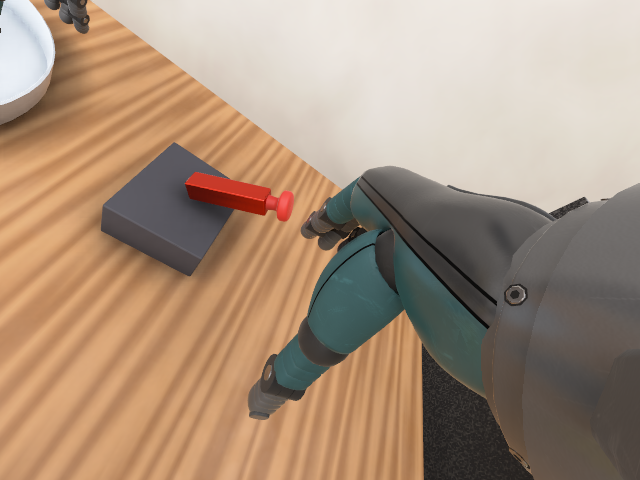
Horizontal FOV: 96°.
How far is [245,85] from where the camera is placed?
0.952 meters

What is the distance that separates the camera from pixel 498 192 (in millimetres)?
1028

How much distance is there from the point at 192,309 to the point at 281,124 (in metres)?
0.863

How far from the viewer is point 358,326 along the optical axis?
0.095 meters

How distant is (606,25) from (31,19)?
1085 mm

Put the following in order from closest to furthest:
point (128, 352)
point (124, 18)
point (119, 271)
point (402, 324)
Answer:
1. point (128, 352)
2. point (119, 271)
3. point (402, 324)
4. point (124, 18)

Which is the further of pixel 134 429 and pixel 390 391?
pixel 390 391

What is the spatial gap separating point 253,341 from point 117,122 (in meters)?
0.326

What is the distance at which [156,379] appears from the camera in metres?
0.267

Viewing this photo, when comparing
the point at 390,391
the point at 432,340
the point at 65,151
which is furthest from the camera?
the point at 390,391

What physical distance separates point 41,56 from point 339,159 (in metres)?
0.841

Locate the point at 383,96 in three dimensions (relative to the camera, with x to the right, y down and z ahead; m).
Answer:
(0.196, -0.442, 0.882)

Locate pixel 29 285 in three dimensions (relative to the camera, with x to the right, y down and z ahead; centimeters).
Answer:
(-25.0, 3.9, 24.7)

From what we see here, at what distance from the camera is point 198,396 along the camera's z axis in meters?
0.280

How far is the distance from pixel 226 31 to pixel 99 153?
729mm

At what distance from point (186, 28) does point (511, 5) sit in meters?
0.881

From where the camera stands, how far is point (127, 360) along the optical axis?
26.1cm

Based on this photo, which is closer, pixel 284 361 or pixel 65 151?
pixel 284 361

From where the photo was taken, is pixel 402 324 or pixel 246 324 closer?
pixel 246 324

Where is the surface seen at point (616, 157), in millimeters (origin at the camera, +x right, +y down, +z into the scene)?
(891, -248, 860)

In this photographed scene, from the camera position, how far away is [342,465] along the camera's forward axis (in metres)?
0.328

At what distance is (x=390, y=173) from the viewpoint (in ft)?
0.382

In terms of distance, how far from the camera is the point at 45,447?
211 millimetres
